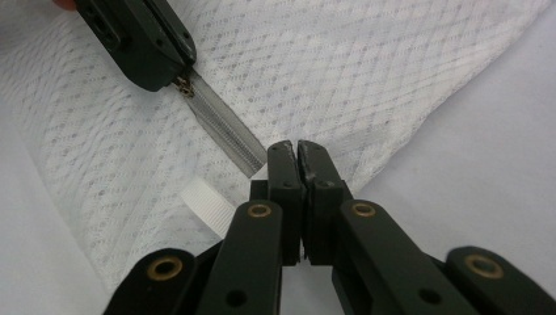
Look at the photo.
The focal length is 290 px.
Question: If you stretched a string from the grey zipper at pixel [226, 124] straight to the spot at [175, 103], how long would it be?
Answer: Estimated: 1.2 inches.

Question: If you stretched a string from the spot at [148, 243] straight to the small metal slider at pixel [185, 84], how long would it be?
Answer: Estimated: 2.9 inches.

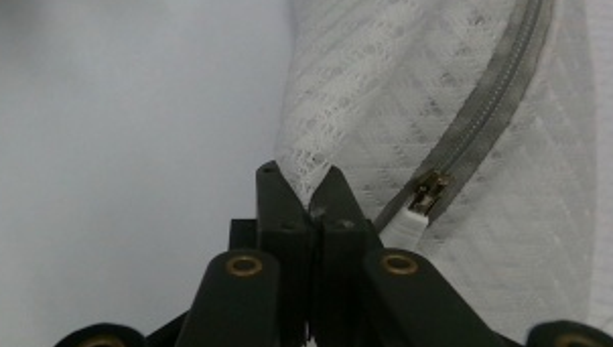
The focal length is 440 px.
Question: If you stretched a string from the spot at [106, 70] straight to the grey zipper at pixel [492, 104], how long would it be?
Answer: Estimated: 7.4 inches.

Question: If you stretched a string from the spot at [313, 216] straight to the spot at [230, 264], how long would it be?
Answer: Estimated: 0.9 inches.

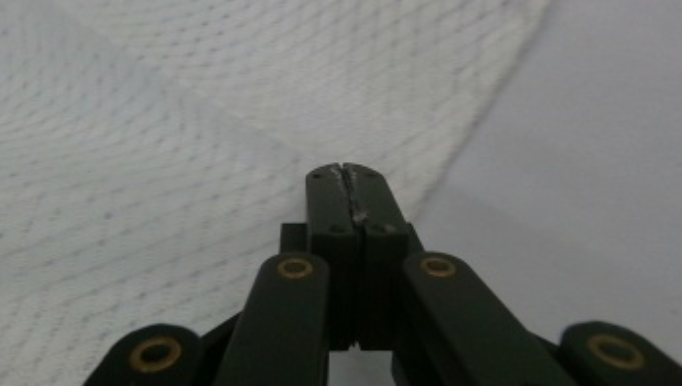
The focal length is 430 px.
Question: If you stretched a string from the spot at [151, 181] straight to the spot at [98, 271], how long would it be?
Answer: Estimated: 1.3 inches.

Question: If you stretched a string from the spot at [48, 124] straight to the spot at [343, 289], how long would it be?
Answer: Estimated: 5.4 inches.

